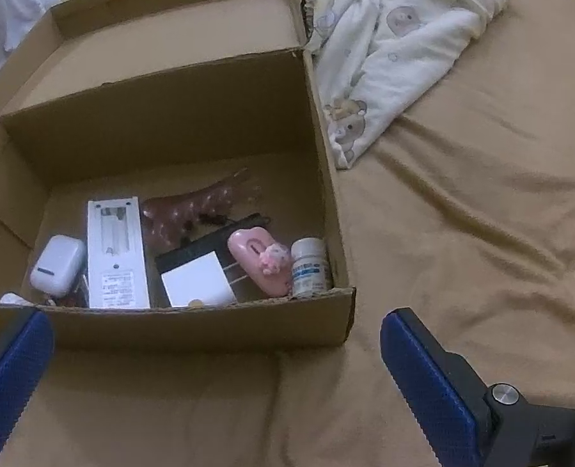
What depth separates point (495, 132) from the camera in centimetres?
31.0

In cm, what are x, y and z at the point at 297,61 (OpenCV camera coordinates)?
(1.0, -11.9, 25.7)

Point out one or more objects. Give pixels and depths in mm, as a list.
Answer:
- long white box [114,254]: 271 mm
- small white bottle [309,264]: 254 mm
- open cardboard box [158,332]: 201 mm
- white earbud case [59,261]: 281 mm
- white square block [192,286]: 252 mm

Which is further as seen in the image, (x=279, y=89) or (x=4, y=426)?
(x=279, y=89)

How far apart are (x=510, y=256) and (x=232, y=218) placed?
214mm

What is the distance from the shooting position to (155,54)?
28.1 centimetres

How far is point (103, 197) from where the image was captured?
333 mm

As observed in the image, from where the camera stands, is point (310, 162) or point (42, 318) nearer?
point (42, 318)

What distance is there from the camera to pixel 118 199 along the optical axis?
0.305 metres

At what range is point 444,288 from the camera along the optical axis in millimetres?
250

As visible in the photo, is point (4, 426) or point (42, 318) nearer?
point (4, 426)

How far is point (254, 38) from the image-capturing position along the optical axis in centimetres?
27.2

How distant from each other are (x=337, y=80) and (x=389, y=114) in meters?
0.061

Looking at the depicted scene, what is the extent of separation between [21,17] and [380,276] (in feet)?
2.222

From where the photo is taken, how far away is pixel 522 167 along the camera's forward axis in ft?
0.913

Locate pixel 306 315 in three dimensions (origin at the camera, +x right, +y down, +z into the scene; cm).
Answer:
(1.0, 3.9, 18.6)

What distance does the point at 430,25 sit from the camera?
1.168 ft

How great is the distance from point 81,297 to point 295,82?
23.0cm
